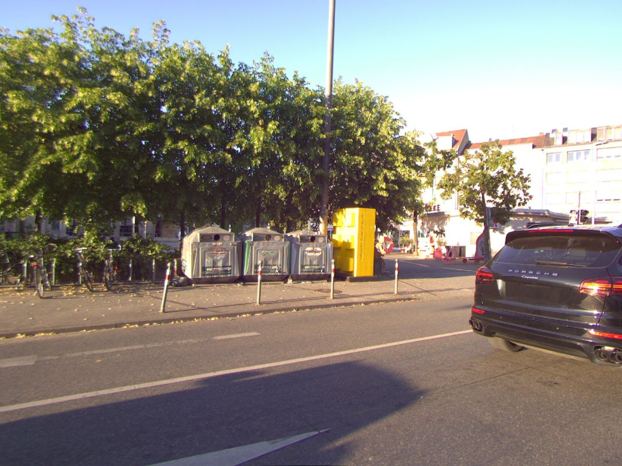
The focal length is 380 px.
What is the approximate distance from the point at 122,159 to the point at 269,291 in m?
5.77

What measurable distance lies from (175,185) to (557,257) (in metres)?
10.3

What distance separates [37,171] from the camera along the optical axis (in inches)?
373

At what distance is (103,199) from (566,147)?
69704mm

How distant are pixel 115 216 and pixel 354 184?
25.9 ft

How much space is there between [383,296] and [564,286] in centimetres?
632

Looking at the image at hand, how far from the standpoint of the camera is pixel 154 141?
11.2 meters

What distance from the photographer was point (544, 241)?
4.09 m

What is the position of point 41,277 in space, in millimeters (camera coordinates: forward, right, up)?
(8841, -6262, -996)

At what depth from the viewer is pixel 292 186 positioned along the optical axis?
1305cm

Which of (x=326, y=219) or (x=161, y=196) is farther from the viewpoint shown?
(x=326, y=219)

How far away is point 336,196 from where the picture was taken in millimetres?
14746

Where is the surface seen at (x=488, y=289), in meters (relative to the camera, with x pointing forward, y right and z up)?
(4.28, 1.98, -0.61)

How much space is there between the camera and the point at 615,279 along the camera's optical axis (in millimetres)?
3586

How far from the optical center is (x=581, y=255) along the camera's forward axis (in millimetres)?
3783

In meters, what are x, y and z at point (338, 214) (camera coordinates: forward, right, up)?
(13.76, 0.98, 0.64)

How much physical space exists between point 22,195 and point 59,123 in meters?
2.06

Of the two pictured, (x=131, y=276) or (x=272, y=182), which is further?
(x=272, y=182)

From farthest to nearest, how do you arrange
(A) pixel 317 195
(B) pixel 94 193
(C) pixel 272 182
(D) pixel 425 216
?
(D) pixel 425 216, (A) pixel 317 195, (C) pixel 272 182, (B) pixel 94 193

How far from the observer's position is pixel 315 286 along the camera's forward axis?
10.9 m

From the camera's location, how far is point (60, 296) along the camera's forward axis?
27.3 ft

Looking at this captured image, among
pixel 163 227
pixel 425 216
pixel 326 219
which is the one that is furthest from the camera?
pixel 163 227

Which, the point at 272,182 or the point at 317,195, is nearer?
the point at 272,182
